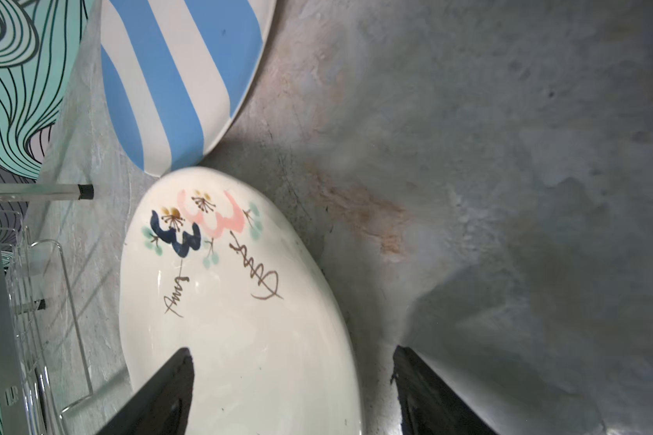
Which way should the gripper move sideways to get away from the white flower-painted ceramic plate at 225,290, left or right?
right

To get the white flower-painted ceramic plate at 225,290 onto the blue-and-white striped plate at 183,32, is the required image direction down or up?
up

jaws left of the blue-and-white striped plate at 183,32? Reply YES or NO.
NO

